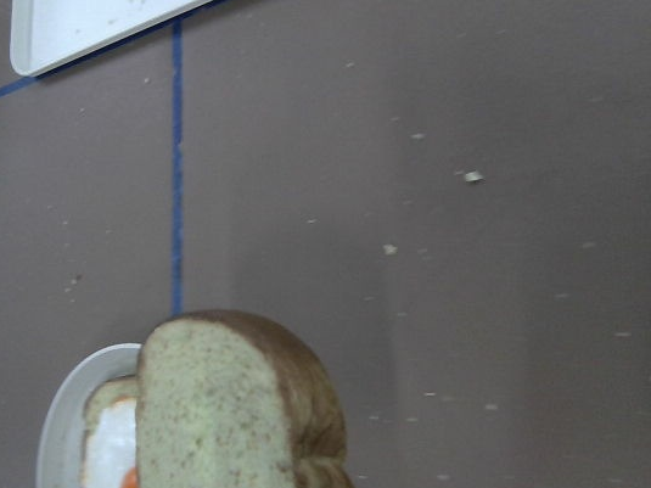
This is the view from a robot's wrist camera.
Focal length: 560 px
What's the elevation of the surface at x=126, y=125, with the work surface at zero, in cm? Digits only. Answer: 0.0
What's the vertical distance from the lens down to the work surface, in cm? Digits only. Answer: 29.2
